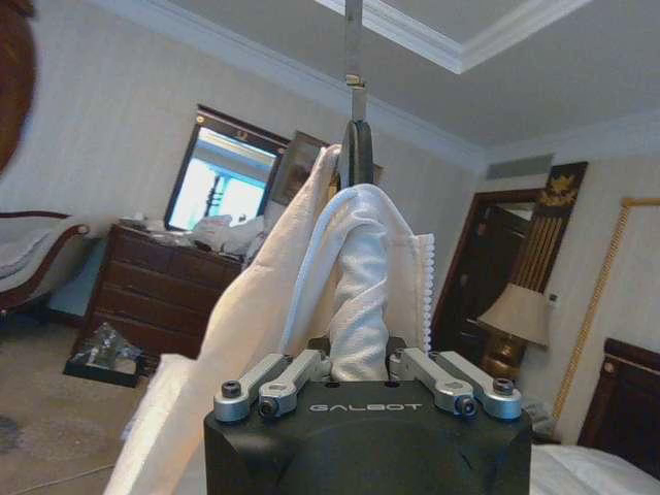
more distant: the spot at (x=130, y=116) or the spot at (x=427, y=33)	spot at (x=130, y=116)
the spot at (x=449, y=95) → the spot at (x=427, y=33) length (m)	0.61
farther from viewpoint the spot at (x=644, y=349) vs the spot at (x=177, y=175)	spot at (x=177, y=175)
the spot at (x=631, y=282) depth (from camera) (m)	2.19
